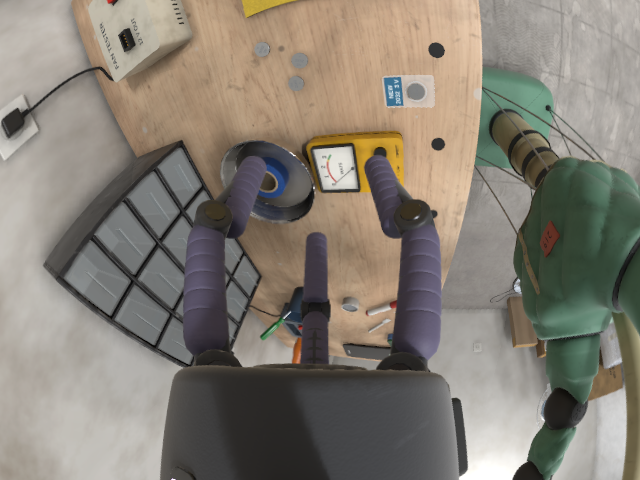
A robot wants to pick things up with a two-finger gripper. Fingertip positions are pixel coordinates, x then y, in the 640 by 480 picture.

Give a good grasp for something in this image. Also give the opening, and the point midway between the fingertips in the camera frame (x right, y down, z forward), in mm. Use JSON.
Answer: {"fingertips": [[338, 300], [362, 304]], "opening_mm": 63, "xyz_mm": [80, 161, 613]}

